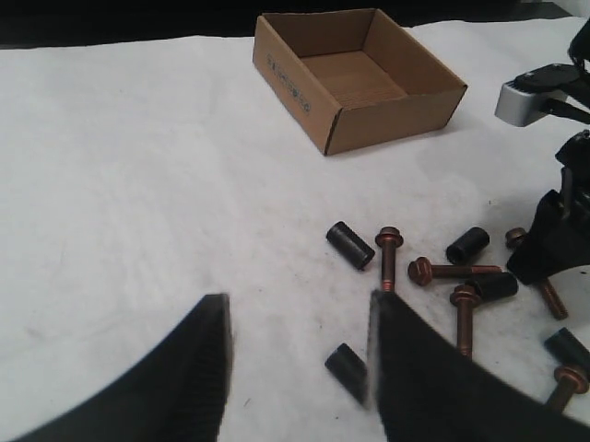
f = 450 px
The sleeve at (349, 371) appears at a camera distance of 26 cm.
The z-distance from the camera to point (36, 299) is 27 cm.
Point (36, 299) and the sleeve at (349, 371) are 19 cm apart.
Looking at point (292, 379) and point (80, 98), the camera sits closer to point (292, 379).
Point (404, 420) lies at roughly 9 cm from the camera.
The camera is separated from point (508, 314) by 32 cm.
By my estimate, point (374, 29) is 51 cm from the camera.
